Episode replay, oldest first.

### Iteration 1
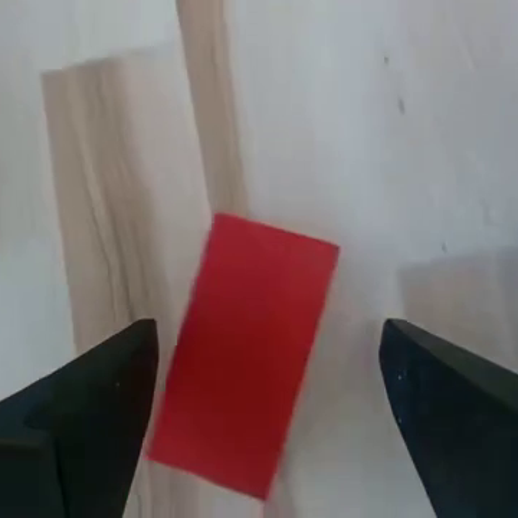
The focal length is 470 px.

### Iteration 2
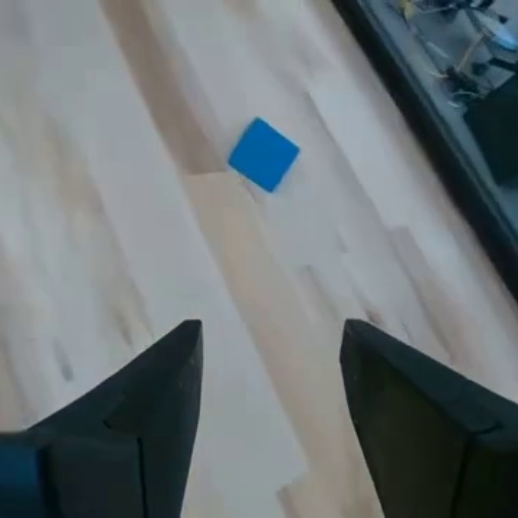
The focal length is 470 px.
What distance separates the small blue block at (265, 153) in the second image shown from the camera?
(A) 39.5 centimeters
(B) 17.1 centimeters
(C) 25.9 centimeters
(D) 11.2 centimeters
(C) 25.9 centimeters
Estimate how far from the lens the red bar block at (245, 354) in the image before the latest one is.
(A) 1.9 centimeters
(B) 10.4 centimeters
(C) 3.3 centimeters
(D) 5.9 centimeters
(B) 10.4 centimeters
